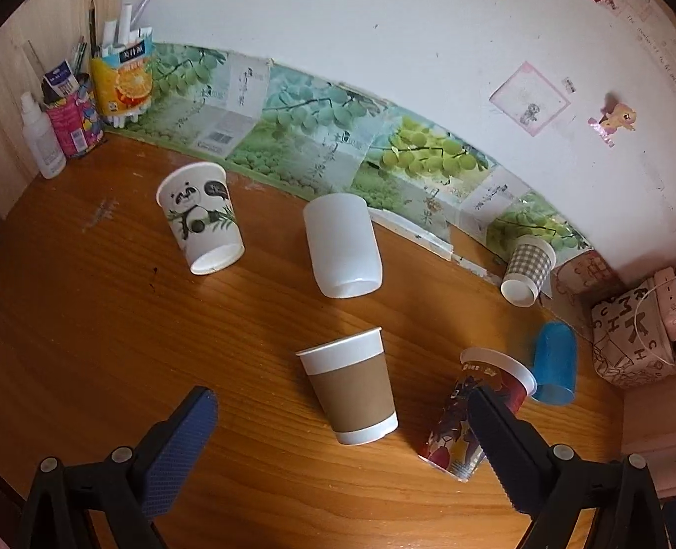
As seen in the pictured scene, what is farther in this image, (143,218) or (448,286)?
(448,286)

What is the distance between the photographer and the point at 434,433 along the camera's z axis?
238 millimetres

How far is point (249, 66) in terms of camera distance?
0.310 metres

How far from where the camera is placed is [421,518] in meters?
0.222

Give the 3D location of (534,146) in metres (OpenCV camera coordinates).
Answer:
(0.235, -0.161, 0.288)

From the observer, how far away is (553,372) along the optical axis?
28.9cm

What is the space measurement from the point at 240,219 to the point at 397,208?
0.193 m

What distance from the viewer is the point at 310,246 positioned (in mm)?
282

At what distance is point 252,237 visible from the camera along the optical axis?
30.2cm

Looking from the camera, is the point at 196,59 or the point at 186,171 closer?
the point at 186,171

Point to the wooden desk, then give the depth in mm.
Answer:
[92, 343], 207 mm

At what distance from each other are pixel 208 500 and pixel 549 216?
0.522m

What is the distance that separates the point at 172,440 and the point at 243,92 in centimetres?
41.4

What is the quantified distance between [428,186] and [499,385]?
0.283 metres

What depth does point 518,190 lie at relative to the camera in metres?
0.349

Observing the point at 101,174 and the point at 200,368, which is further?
the point at 101,174

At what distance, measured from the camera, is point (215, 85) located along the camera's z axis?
0.343m

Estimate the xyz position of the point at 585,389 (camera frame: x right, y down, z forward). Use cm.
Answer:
(42.6, 18.5, 36.5)

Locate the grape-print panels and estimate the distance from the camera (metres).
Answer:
(404, 149), 0.368 metres
